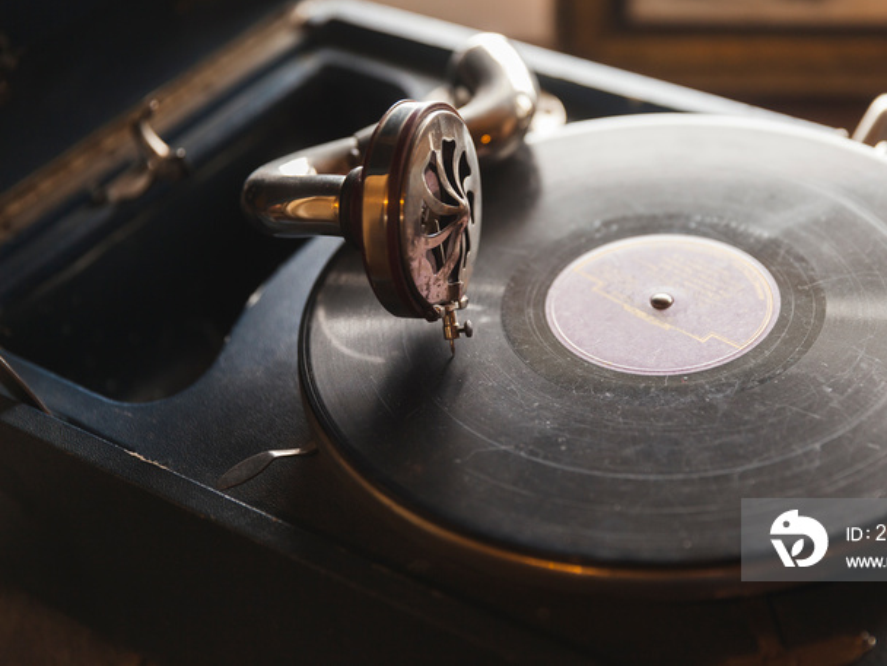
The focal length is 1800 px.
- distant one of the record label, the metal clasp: The metal clasp
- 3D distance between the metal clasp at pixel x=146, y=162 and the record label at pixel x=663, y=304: 0.226 m
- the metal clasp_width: 0.024 m
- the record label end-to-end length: 0.079 m
